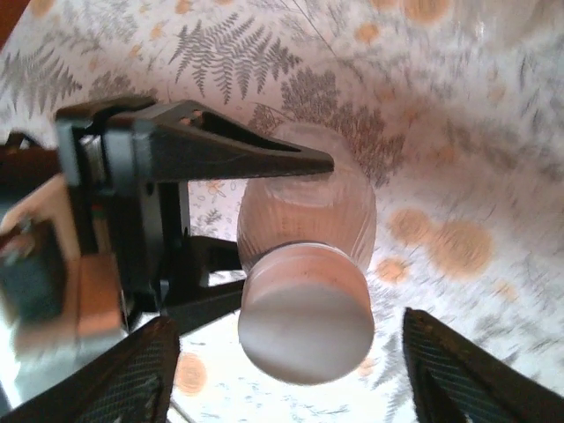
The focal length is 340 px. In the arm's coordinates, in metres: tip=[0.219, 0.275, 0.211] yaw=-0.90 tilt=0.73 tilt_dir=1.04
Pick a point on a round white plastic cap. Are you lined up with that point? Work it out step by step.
Round white plastic cap: at (307, 327)
Going straight down, the gripper lands at: (290, 329)
Gap right in the image: about 0.006 m
Gap up in the image: about 0.001 m
Image right, in the arm's axes = (cos(yaw), sin(yaw)) = (cos(-0.90), sin(-0.90)) = (0.622, -0.783)
Image up, in the arm's axes = (-sin(yaw), cos(yaw)) = (0.783, 0.622)
Move = gap right * image right + gap up * image up = 0.006 * (0.622, -0.783) + 0.001 * (0.783, 0.622) = (0.005, -0.004) m
New position = tip + move = (0.219, 0.275) + (0.005, -0.004) = (0.224, 0.271) m
Distance to move = sqrt(0.005^2 + (-0.004)^2) = 0.006 m
Lined up (within 0.02 m)? 0.006 < 0.02, so yes
